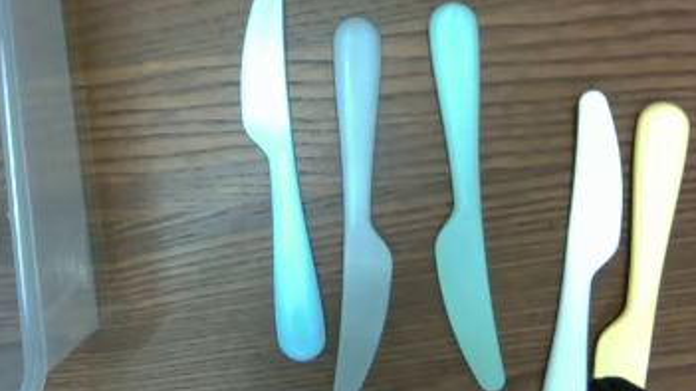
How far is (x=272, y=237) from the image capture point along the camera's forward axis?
11.76 inches

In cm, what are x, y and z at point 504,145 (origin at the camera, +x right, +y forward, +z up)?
(7.0, 30.6, 2.3)

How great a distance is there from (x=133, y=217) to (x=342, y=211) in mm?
98

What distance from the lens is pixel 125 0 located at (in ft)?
0.97

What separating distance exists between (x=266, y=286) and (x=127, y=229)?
7.1cm

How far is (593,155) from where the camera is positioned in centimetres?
30.6

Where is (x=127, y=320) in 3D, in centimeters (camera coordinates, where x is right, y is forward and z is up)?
(-10.4, 29.4, -5.9)

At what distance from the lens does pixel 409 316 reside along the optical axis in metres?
0.30

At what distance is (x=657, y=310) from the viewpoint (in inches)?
12.18

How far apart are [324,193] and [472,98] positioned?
0.265 ft

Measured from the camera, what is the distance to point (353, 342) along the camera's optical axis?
300 mm

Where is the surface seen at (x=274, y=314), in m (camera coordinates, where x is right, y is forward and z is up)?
(-0.035, 0.298, -0.055)

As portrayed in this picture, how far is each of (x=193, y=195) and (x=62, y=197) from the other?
2.36 inches

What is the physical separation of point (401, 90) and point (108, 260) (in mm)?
159

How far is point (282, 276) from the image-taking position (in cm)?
29.7

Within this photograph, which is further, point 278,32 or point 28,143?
point 278,32

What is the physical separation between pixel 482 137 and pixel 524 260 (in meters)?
0.06

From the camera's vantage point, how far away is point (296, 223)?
0.978 feet

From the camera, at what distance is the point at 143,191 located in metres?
0.29

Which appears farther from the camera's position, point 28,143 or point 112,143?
point 112,143

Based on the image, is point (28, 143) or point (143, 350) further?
point (143, 350)
